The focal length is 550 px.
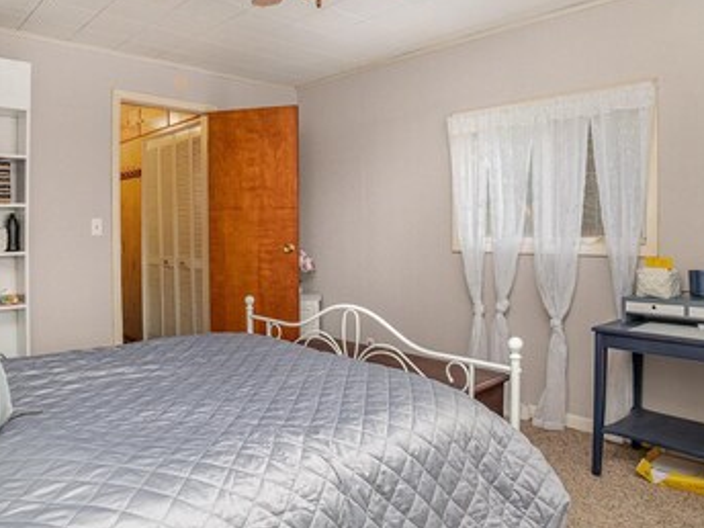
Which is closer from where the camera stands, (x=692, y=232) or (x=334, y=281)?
(x=692, y=232)

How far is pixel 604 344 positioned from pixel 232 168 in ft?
9.28

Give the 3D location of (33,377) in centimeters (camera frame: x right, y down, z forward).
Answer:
(-113, 40, 187)

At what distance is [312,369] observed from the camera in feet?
6.42

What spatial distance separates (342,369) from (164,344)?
880 millimetres

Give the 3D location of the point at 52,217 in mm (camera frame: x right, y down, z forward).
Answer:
(-2019, -311, 3535)

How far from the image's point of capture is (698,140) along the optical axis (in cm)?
296

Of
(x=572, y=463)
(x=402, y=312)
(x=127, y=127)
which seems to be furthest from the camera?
(x=127, y=127)

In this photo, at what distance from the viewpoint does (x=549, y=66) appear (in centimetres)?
341

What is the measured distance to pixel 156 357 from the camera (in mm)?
2157

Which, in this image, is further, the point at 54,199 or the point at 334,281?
the point at 334,281

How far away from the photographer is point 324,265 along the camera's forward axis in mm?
4764

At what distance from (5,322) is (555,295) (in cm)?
337

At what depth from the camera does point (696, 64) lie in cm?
294

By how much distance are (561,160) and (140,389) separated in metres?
2.70

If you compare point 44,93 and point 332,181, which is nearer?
point 44,93

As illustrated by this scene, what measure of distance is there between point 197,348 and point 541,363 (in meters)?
2.25

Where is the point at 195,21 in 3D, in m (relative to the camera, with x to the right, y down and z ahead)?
(-0.97, -1.49, 3.28)

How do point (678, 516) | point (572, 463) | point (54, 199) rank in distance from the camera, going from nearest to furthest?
point (678, 516) → point (572, 463) → point (54, 199)

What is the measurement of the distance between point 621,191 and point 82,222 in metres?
3.38

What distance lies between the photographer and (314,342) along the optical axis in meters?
4.15

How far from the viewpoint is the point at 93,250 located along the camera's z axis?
12.2 feet

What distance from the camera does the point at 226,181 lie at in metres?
4.25
